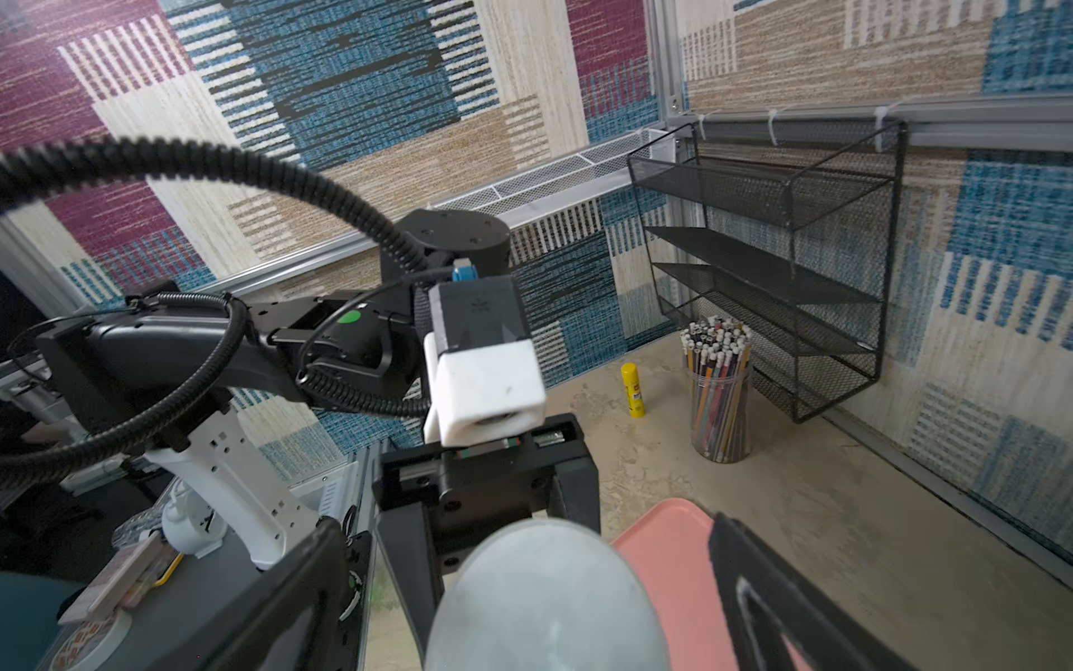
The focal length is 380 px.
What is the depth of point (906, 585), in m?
0.383
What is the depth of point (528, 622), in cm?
8.6
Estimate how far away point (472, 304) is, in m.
0.128
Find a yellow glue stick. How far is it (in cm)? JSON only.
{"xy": [631, 381], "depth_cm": 62.9}
